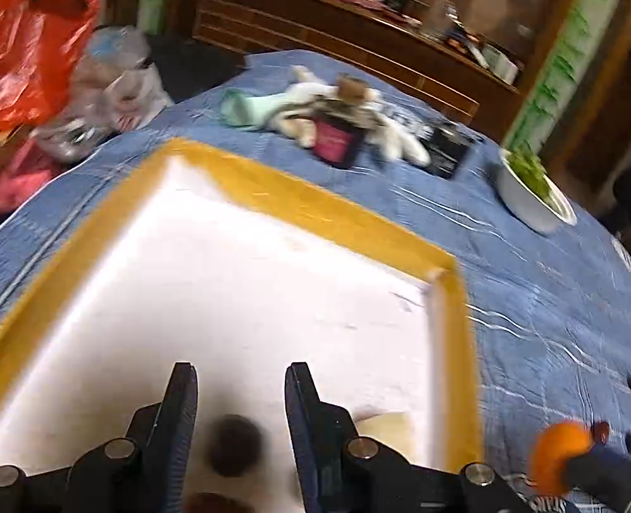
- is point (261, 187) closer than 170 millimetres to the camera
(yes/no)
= no
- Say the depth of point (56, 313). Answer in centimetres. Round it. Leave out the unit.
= 16
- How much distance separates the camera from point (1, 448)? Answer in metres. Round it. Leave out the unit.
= 0.11
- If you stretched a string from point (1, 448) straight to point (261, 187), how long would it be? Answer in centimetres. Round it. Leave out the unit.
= 23
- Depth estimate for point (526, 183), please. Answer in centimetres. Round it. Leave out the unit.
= 49
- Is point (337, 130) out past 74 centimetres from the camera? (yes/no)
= no
